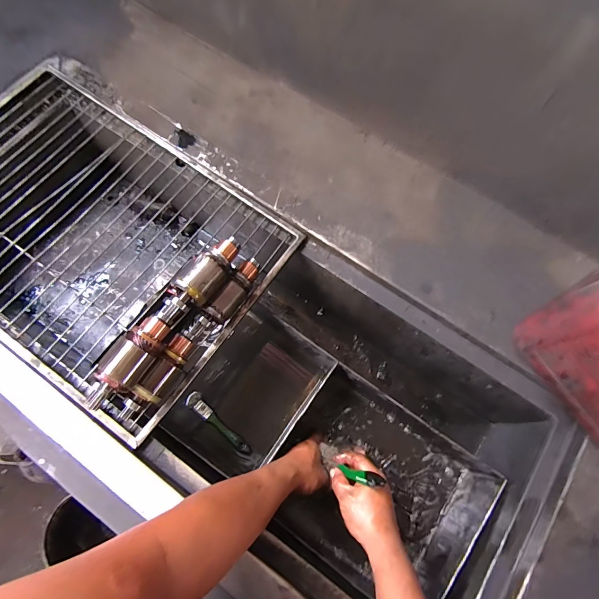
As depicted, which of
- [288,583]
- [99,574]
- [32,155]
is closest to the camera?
[99,574]

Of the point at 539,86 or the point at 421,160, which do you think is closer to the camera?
the point at 539,86

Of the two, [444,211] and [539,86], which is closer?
[539,86]

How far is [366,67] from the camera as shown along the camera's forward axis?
1.958 ft

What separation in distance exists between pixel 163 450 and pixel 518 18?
0.707 m

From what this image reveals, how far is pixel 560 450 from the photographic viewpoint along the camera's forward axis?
548mm

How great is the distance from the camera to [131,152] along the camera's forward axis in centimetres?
65.7

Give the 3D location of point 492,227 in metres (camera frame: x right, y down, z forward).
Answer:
(0.328, -0.121, 0.626)

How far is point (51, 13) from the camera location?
2.528 ft

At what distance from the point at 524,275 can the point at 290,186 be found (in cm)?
42.0

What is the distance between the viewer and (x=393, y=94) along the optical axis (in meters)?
0.607

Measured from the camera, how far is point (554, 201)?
575mm

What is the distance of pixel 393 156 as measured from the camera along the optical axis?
670 millimetres

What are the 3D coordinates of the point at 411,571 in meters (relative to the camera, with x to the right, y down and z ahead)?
(0.139, 0.339, 0.428)

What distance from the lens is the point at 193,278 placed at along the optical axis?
1.612ft

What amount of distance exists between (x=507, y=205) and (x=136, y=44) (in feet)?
2.559

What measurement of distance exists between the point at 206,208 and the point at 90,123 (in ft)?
0.951

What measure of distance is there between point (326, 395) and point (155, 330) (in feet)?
1.248

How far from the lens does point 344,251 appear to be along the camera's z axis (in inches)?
23.78

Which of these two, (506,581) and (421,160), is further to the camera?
(421,160)

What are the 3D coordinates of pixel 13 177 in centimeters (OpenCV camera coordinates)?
(-50.6, -21.5, 60.8)

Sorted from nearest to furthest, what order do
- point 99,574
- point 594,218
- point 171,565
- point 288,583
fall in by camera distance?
point 99,574
point 171,565
point 288,583
point 594,218

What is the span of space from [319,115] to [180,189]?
29.7 centimetres
